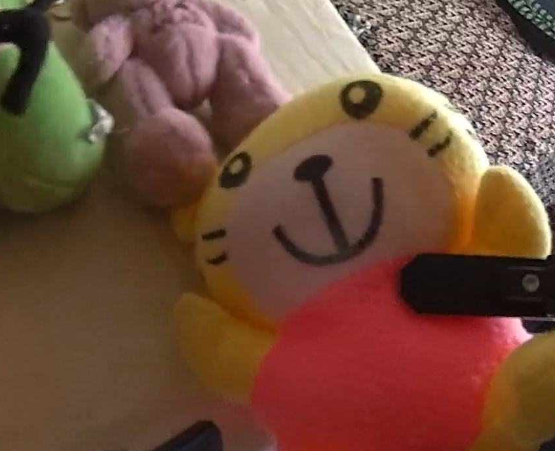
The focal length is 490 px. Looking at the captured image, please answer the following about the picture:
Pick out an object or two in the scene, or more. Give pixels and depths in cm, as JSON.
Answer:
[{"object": "purple toy", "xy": [173, 63], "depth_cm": 21.6}]

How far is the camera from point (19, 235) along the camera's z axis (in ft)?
0.621

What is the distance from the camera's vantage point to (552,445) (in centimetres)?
10.0

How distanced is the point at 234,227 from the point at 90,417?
89mm

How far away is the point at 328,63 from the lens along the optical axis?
321 mm

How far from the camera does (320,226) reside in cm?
15.1

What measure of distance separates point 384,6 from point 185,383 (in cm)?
65.6

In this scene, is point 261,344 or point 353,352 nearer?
point 353,352

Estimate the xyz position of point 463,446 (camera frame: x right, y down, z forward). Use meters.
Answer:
(0.047, 0.057, 0.111)

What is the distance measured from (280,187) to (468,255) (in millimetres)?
62

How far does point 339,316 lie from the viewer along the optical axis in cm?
14.1

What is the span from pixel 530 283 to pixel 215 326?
0.335 feet

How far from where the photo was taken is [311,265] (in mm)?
151

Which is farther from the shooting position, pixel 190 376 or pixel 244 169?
pixel 190 376

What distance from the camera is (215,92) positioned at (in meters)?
0.231

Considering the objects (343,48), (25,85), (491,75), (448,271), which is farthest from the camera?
(491,75)

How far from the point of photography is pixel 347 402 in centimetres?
12.6

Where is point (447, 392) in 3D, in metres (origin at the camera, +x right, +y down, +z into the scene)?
(0.043, 0.043, 0.116)
